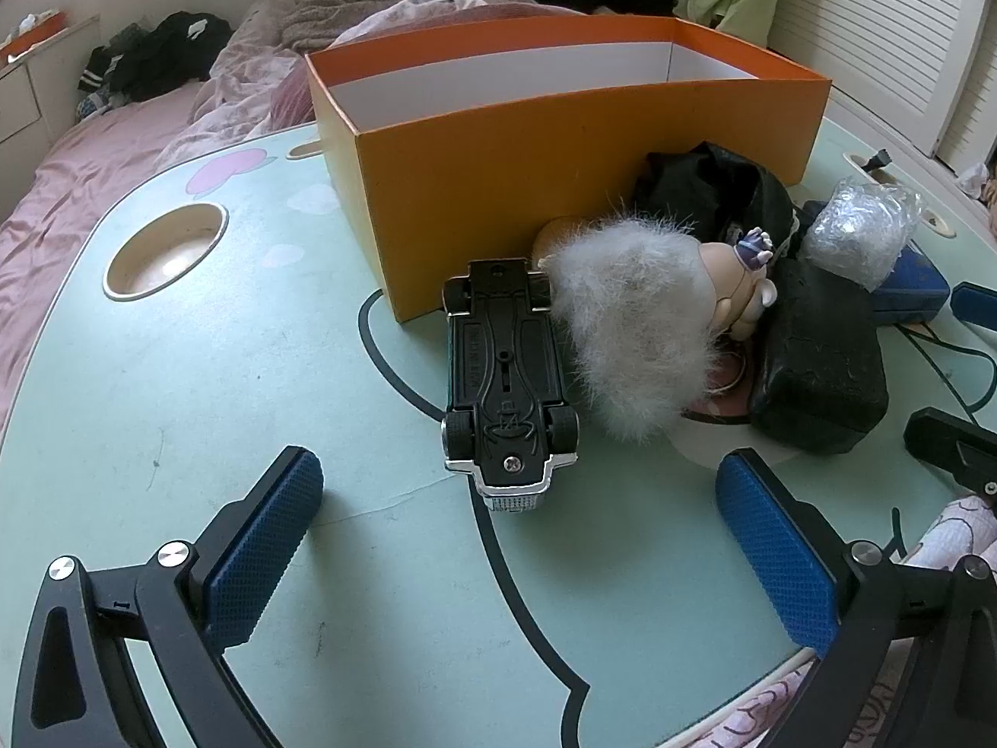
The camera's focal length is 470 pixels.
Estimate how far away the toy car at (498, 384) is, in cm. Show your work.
Actual size: about 2.6 cm
Opposite edges: (449, 384), (563, 384)
Size in the image = 563 - 449 = 114 px
Depth = focal length * actual size / size in the image = 470 * 2.6 / 114 = 10.7 cm
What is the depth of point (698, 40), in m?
0.236
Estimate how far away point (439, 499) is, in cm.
11.8
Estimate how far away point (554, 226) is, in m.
0.154
